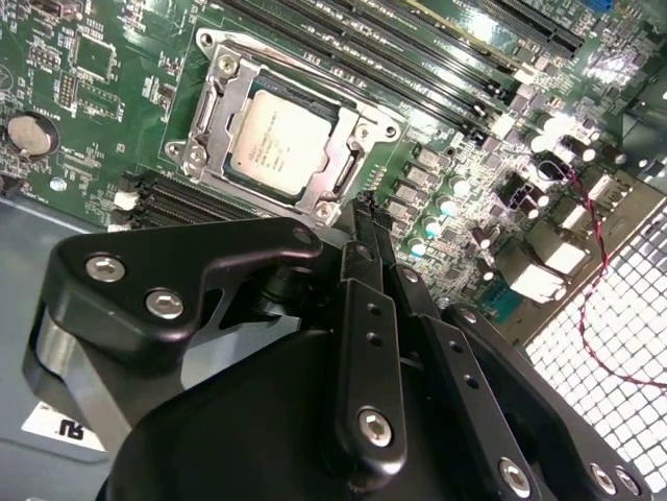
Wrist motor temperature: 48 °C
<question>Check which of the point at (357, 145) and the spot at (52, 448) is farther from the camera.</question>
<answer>the point at (357, 145)</answer>
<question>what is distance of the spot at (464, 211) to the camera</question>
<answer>22.4 centimeters</answer>
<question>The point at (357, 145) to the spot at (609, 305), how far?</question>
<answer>13.8 centimeters</answer>
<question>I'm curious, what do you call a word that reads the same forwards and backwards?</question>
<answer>It's called a palindrome.</answer>
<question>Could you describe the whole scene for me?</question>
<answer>A black mechanical gripper with silver screws fills the lower part of the view, in front of a green circuit board. The board carries a processor in a metal frame, long dark slots, a round coin battery and many small components. A thin red and black wire runs down the right side, over a white mesh-like surface.</answer>
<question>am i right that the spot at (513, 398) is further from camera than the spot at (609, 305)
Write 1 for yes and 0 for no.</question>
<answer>0</answer>
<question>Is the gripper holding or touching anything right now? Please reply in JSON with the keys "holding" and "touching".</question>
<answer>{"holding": null, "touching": null}</answer>
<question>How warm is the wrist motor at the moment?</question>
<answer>The wrist motor is at 48 °C.</answer>
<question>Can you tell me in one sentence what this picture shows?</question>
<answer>A black robotic gripper reaches over a green computer motherboard with a processor seated in a metal socket frame.</answer>
